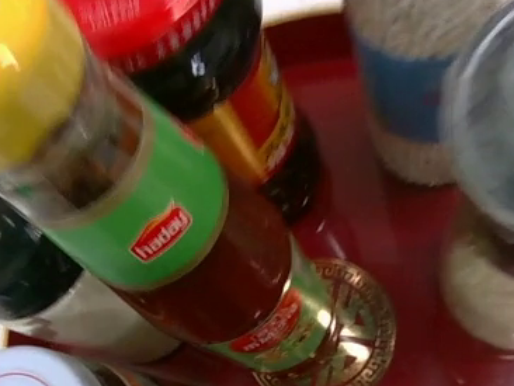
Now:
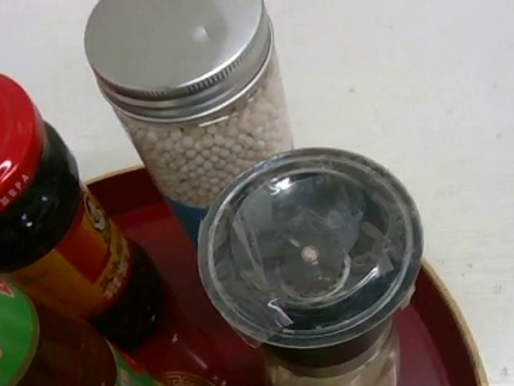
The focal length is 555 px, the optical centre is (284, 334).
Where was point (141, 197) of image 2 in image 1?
[301, 52]
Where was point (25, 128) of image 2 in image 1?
out of view
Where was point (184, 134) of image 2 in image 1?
out of view
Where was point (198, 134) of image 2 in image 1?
out of view
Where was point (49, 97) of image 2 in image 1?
out of view
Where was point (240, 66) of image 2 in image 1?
out of view
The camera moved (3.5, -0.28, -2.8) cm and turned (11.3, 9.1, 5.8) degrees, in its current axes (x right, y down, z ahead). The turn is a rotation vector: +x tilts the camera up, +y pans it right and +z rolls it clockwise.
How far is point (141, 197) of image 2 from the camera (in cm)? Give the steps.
Same point in image 1: (301, 52)
Lens distortion: small
With the camera's turn undone = (301, 52) rotated by (-11.3, -9.1, -5.8) degrees = (193, 180)
Parallax in x = 193 - 141 = 52 px
Pixels from centre = 193 - 284 = -91 px
Depth = (focal length × move right - pixels from centre × move ahead) / parallax = (555 × 3.5 - (-91) × (-2.8)) / 52 = (1942.5 - 254.8) / 52 = 1687.7 / 52 = 32.5 cm
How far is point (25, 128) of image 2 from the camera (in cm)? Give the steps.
Same point in image 1: out of view, so can't triangulate
Depth ≈ 18.1 cm
